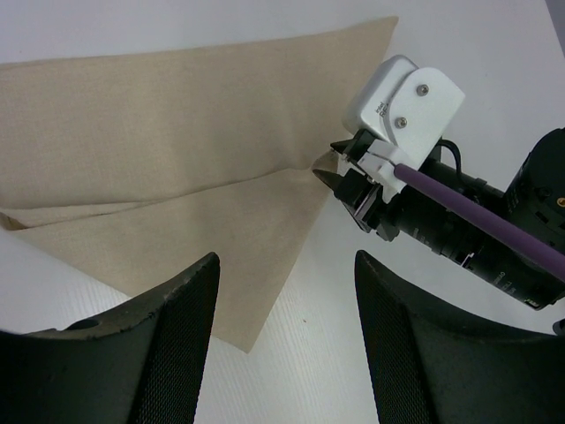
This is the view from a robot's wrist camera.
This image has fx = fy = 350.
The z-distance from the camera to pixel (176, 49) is 0.366 m.
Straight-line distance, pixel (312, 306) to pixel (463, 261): 0.192 m.
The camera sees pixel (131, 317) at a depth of 0.079 m.
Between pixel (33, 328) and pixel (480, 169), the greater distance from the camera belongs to pixel (480, 169).
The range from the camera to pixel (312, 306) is 0.380 m.
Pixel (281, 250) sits 0.371 m from the camera.
